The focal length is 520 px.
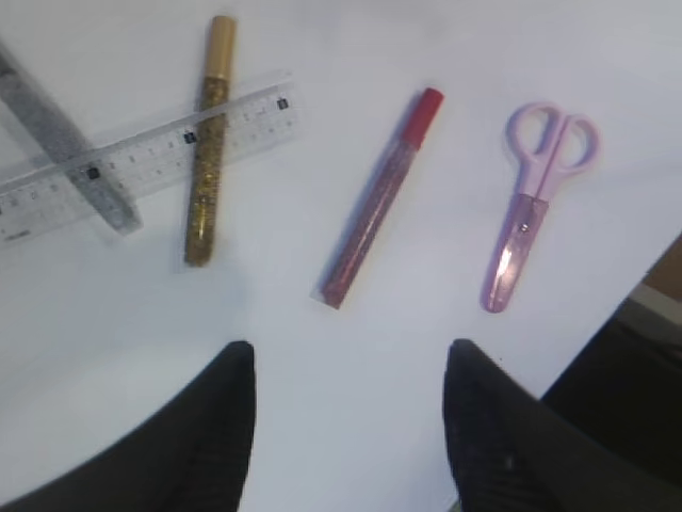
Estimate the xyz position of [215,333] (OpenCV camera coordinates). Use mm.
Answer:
(-69, 52, 286)

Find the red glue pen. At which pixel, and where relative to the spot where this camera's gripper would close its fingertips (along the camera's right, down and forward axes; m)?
(377, 198), offset (0.017, -0.053, 0.162)

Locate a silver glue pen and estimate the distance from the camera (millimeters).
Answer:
(63, 144), 268 millimeters

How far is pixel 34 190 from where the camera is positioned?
27.3cm

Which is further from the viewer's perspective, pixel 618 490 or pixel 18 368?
pixel 18 368

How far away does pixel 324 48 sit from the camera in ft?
0.940

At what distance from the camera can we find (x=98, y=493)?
65 mm

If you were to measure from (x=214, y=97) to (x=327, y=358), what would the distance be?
15.3 cm

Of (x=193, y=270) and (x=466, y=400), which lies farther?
(x=193, y=270)

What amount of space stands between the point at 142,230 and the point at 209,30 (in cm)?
11.2

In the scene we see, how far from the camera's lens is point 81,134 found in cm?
27.6

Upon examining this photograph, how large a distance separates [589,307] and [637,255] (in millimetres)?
42

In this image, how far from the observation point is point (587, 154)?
0.992 ft

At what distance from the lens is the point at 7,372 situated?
0.276m

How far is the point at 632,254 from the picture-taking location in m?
0.310

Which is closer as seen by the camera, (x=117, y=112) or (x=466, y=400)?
(x=466, y=400)

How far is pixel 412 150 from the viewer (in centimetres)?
28.3

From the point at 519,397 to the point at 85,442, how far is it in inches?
10.44

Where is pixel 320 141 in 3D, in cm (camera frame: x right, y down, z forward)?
(-1.2, -5.3, 28.8)
